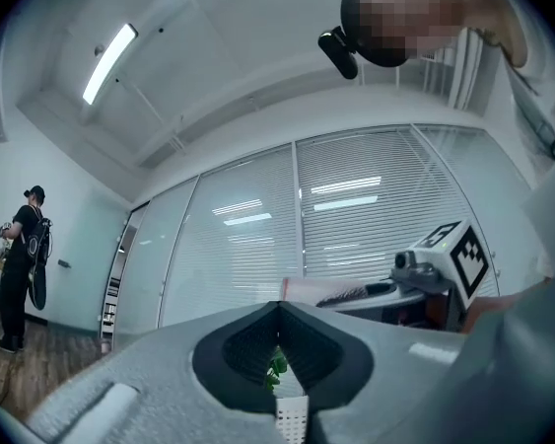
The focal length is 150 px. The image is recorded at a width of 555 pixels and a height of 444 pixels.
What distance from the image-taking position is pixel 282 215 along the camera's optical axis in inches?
37.26

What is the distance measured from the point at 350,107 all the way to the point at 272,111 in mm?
1025

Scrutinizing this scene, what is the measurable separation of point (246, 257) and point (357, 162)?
99.8 centimetres

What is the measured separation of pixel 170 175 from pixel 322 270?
2602 mm

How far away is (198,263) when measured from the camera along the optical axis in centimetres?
101.0

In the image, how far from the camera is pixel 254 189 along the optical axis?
1160 mm

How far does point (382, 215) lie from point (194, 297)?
1.30 meters

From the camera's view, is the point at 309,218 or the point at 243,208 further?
the point at 243,208

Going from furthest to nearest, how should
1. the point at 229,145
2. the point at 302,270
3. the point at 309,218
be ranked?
1. the point at 229,145
2. the point at 309,218
3. the point at 302,270

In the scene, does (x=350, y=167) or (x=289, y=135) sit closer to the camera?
(x=350, y=167)

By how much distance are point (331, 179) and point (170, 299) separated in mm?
1523

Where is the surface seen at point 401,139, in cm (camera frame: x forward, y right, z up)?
(91.7, 100.3, 69.0)

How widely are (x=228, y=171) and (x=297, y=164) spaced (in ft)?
2.40

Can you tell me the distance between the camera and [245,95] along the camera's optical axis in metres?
1.74

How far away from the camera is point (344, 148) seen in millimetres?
1056

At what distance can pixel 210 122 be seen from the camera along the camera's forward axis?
7.005 feet

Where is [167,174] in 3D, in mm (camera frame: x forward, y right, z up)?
(2171, -1879, 836)

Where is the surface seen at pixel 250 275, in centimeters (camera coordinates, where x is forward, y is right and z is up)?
(82.4, -15.6, -31.2)

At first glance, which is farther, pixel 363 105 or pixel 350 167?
pixel 363 105

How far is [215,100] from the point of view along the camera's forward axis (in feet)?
5.50

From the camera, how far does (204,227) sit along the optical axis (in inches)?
45.99

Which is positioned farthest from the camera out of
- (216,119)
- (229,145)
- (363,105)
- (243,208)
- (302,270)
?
(216,119)

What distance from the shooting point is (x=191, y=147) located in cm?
226.5
